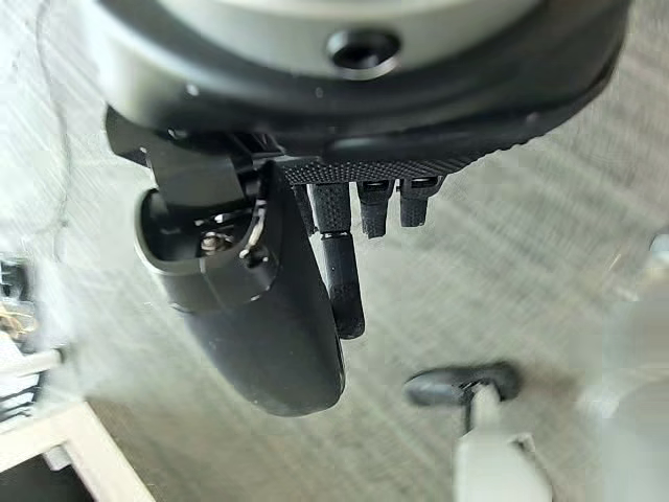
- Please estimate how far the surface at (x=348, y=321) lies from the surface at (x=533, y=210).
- 50.8 cm
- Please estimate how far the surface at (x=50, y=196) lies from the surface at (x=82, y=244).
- 21.4 cm
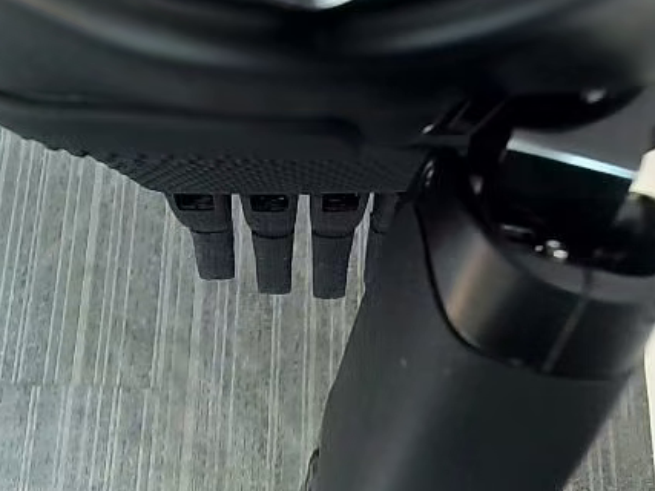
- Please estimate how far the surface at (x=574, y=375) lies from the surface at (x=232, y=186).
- 6.9 cm
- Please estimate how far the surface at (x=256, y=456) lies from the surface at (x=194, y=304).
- 20.4 cm
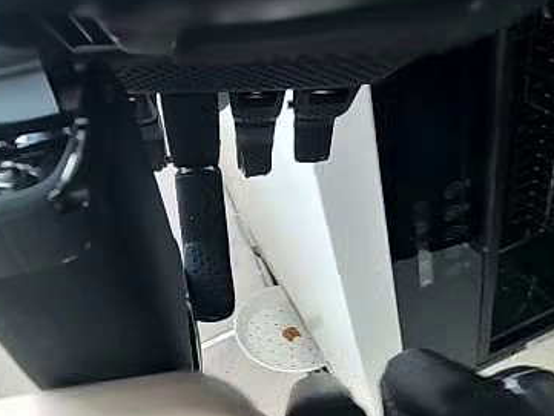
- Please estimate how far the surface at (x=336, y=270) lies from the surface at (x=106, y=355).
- 25.6 cm
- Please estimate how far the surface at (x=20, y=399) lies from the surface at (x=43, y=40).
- 5.4 cm
